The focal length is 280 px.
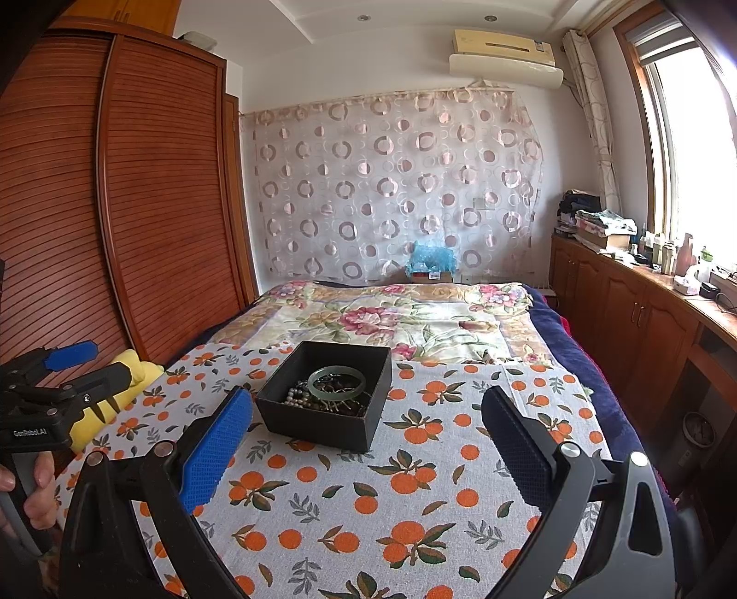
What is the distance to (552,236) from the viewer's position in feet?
5.868

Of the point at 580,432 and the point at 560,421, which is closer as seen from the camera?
the point at 580,432

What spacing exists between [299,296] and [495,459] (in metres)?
1.336

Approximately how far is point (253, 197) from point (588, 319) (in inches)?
104.05

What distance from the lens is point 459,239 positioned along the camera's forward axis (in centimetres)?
200.4

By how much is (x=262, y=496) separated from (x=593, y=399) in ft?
2.761

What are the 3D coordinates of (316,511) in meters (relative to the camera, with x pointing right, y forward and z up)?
(-0.046, 0.210, -0.184)

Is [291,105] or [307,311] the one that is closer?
[307,311]

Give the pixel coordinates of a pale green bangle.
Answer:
(336, 381)

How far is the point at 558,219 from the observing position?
1733 mm

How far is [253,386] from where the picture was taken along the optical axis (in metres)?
0.388

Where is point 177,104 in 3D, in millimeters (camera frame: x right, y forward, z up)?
(-804, 753, 874)

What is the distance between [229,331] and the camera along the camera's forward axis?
3.439ft

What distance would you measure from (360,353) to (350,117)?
2.057m

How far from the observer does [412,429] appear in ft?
0.984

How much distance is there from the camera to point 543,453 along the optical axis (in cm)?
6.2

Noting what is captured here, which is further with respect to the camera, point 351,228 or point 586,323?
point 351,228

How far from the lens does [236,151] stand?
6.203ft
